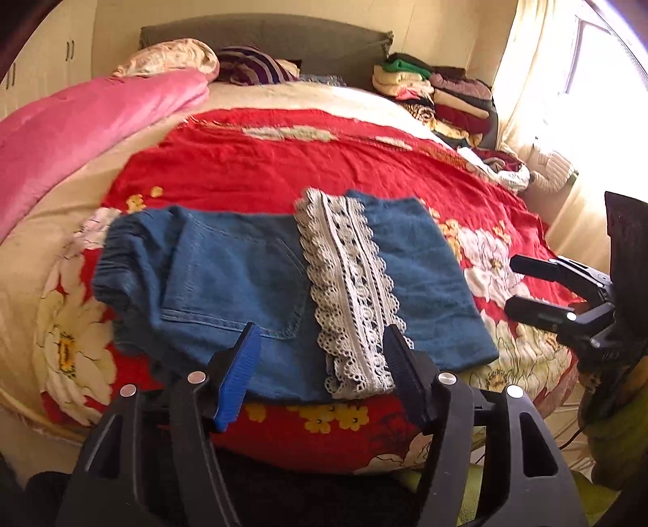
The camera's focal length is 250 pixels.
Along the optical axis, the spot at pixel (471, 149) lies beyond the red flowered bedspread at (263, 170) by 1.140 meters.
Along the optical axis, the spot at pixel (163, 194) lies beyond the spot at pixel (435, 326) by 0.066 meters.
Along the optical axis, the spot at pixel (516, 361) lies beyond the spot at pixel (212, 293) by 0.046 meters.
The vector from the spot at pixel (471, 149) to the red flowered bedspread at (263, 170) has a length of 1.818 meters.
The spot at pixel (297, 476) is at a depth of 0.145 meters.
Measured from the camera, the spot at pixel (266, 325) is 0.178 meters away.
